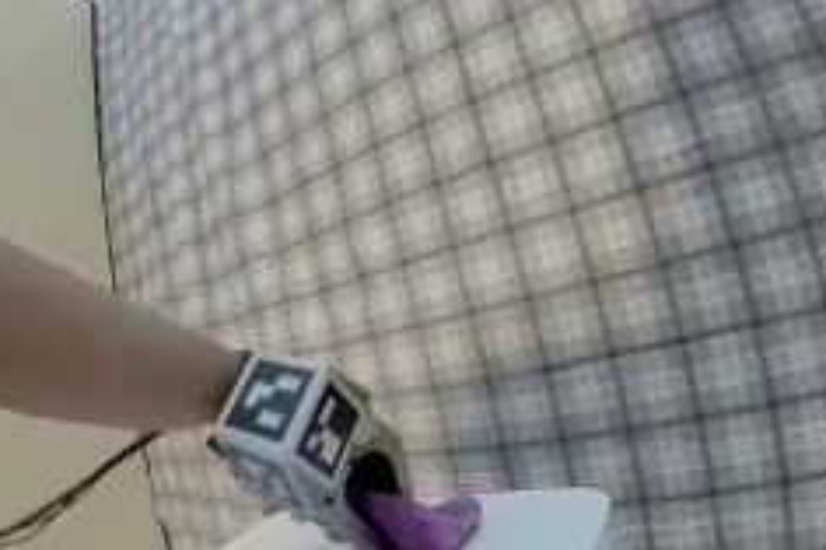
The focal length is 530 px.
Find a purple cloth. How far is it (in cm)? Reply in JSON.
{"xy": [418, 530], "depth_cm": 40.3}
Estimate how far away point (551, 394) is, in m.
0.594
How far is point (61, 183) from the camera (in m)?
1.057
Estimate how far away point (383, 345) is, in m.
0.707
